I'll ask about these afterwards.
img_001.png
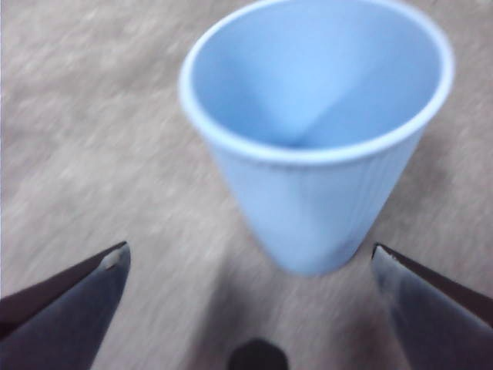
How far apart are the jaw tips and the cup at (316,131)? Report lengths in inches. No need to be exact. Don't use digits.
three inches
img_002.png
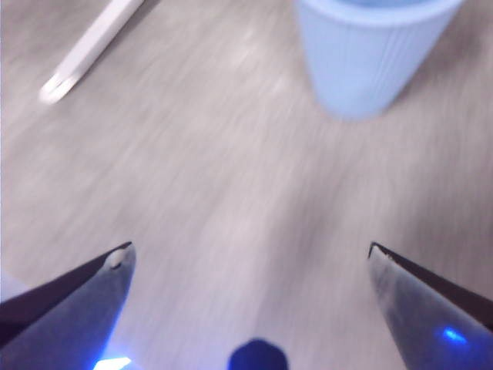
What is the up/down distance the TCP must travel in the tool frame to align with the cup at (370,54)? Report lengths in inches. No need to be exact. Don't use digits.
three inches up
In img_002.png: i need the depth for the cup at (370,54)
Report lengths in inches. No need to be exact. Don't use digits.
seven inches
